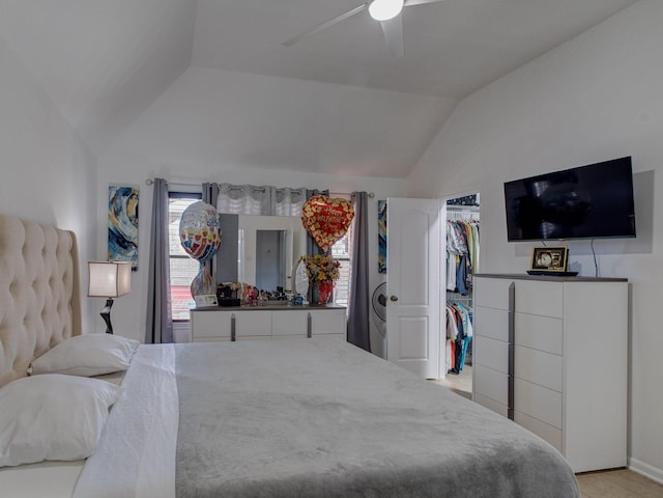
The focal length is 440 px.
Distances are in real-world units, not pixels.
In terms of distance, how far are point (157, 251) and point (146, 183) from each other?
2.37 ft

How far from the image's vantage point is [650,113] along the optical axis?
2.70m

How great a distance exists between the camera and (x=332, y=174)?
524 centimetres

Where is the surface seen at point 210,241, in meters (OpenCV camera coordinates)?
(-1.20, -0.08, 4.39)

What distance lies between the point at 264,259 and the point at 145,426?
3.41 meters

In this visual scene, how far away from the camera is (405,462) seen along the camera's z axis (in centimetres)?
132

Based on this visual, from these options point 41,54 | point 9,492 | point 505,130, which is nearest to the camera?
point 9,492

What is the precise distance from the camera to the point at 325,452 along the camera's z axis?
1364 mm

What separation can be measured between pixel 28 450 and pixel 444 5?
10.3 ft

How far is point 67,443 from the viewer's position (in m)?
1.28

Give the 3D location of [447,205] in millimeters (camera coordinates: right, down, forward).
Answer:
(1424, -530, 5445)

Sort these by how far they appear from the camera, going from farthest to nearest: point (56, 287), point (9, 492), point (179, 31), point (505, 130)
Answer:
point (505, 130) > point (179, 31) > point (56, 287) > point (9, 492)

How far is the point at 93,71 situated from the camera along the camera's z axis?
2598mm

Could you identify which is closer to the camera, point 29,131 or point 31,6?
point 31,6

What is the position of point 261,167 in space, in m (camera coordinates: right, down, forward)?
(-0.79, -0.92, 4.99)

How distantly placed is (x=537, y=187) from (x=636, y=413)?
5.25 ft

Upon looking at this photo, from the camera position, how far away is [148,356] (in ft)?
8.52

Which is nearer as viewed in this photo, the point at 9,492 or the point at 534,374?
the point at 9,492

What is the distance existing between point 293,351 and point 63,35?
2092 mm

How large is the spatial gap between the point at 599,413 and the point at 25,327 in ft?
10.5

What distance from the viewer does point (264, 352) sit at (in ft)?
9.18

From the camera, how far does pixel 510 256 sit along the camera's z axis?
12.5ft

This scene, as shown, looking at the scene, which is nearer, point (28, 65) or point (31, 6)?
point (31, 6)
